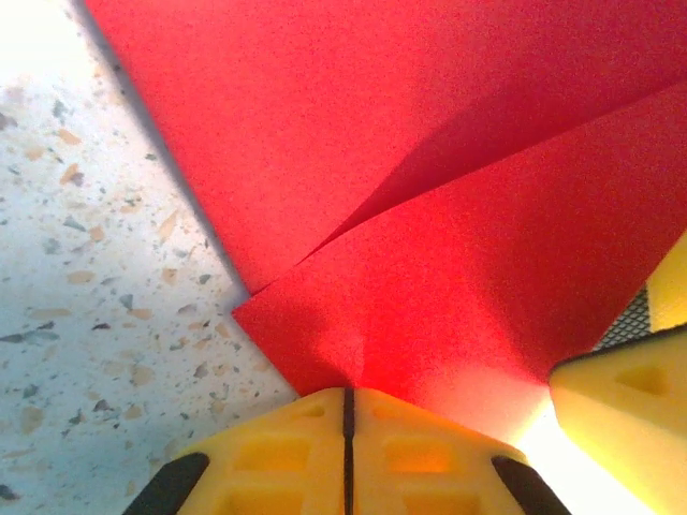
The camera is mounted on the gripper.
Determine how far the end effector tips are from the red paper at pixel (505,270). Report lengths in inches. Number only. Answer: 1.8
